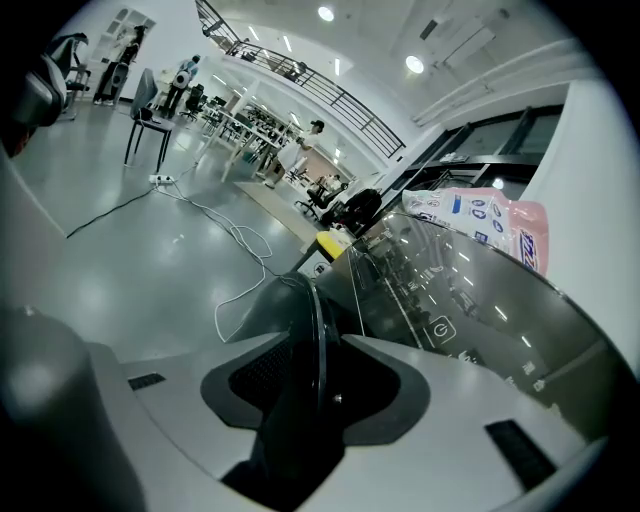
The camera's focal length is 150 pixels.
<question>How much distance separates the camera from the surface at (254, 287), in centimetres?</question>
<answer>100 cm</answer>
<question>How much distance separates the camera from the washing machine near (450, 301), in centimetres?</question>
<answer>9 cm</answer>
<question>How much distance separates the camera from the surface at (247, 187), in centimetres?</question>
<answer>213 cm</answer>
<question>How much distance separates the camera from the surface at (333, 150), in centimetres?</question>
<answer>492 cm</answer>
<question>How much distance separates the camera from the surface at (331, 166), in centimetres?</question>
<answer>524 cm</answer>
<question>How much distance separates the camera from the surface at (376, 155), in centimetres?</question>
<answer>419 cm</answer>
